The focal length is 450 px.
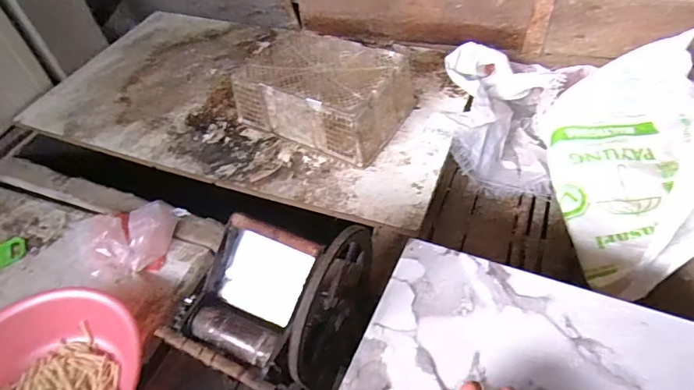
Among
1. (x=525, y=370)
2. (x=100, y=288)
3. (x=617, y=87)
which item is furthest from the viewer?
(x=617, y=87)

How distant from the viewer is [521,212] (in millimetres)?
1308

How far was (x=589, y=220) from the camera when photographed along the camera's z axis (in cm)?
108.1

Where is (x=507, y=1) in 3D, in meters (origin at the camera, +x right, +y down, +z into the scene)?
(0.519, -0.625, 1.471)

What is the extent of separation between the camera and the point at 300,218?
3.923ft

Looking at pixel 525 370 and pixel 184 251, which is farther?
pixel 184 251

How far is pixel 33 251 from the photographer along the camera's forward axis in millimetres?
1244

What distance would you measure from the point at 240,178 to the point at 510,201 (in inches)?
30.81

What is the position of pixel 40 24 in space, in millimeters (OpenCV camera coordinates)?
(-1103, -613, 1633)

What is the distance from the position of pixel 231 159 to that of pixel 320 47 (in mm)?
437

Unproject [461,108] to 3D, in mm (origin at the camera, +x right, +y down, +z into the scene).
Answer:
(343, -261, 1365)

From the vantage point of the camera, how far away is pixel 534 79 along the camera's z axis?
1.38 metres

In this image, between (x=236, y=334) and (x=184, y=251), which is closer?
(x=236, y=334)

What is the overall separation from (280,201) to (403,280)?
1.780 ft

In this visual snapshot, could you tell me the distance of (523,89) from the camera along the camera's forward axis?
4.594ft

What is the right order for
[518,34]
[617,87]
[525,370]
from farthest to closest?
[518,34]
[617,87]
[525,370]

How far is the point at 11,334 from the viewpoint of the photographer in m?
0.95

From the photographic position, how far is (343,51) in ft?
4.51

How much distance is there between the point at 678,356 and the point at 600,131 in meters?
0.72

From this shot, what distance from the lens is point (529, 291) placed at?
2.369 feet

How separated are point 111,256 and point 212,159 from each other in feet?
1.25

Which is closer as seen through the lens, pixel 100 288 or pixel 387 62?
pixel 100 288

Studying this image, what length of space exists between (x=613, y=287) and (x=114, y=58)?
1.84m
